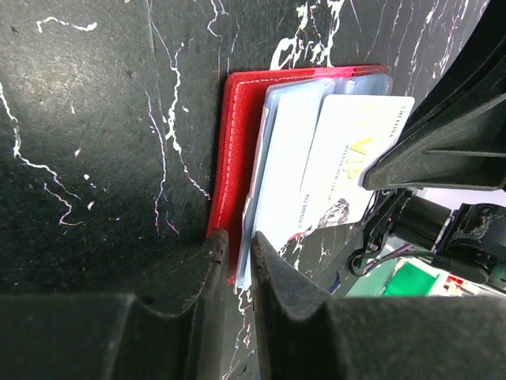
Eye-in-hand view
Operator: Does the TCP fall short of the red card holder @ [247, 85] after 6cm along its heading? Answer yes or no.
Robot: no
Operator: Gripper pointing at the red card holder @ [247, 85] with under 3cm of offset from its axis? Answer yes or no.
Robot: no
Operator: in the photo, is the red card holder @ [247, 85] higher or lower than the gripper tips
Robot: higher
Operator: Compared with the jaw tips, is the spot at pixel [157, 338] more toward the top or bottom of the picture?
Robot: bottom
